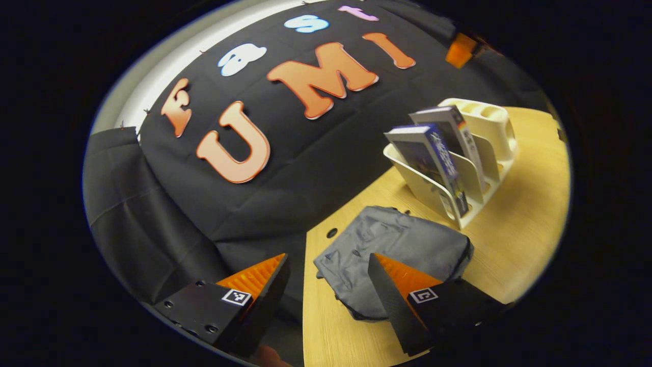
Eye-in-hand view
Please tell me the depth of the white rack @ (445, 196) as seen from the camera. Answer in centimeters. 24.6 cm
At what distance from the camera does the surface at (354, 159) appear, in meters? 0.660 m
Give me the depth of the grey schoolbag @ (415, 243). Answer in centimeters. 30.2 cm
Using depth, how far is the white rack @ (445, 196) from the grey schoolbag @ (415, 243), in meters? 0.139 m
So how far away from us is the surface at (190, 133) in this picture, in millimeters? 515 mm
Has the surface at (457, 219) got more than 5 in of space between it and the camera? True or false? true
